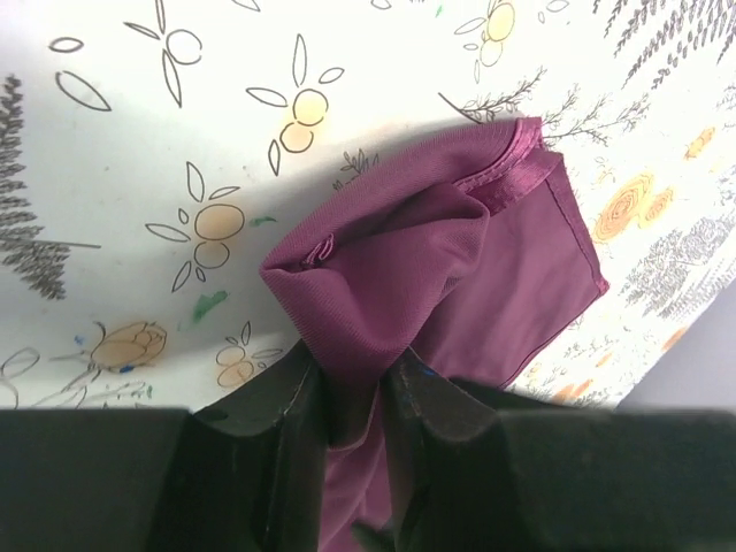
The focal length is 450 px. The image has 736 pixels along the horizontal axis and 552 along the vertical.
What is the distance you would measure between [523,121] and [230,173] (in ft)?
0.32

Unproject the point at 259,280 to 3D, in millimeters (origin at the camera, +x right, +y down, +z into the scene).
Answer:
(-30, 0, 134)

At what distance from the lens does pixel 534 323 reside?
24.5 centimetres

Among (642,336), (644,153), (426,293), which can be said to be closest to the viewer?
(426,293)

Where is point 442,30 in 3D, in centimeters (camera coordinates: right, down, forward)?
(2.2, -6.5, 11.6)

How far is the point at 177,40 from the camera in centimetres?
8.7

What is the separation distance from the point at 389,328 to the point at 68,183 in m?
0.08

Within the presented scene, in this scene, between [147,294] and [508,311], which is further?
[508,311]

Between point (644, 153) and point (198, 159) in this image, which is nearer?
point (198, 159)

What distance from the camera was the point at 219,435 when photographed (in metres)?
0.04

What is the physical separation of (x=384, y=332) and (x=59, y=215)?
7.8 centimetres

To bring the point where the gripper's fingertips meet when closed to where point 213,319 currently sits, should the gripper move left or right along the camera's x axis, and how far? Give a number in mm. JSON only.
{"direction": "left", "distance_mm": 42}

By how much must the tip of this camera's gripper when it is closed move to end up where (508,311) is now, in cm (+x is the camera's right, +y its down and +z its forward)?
(7.5, -0.3, 7.3)

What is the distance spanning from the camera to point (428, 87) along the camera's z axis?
0.12 metres

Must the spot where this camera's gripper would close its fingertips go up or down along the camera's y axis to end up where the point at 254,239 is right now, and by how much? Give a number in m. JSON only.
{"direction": "up", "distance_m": 0.029}

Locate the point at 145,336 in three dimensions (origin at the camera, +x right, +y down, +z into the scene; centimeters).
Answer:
(-5.9, 1.6, 12.5)

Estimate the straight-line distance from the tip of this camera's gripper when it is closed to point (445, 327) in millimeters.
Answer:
60

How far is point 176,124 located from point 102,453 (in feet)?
0.27

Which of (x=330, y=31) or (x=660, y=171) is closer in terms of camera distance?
(x=330, y=31)

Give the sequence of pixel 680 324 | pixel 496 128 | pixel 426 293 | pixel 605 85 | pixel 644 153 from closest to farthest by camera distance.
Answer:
pixel 426 293 → pixel 496 128 → pixel 605 85 → pixel 644 153 → pixel 680 324

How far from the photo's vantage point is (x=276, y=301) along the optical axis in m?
0.14

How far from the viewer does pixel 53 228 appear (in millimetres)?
95

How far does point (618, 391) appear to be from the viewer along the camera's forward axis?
52.2cm

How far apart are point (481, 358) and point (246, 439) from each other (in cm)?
20.0

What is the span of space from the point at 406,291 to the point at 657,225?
0.23m

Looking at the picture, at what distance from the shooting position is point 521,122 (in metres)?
0.15

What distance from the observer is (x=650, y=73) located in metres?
0.18
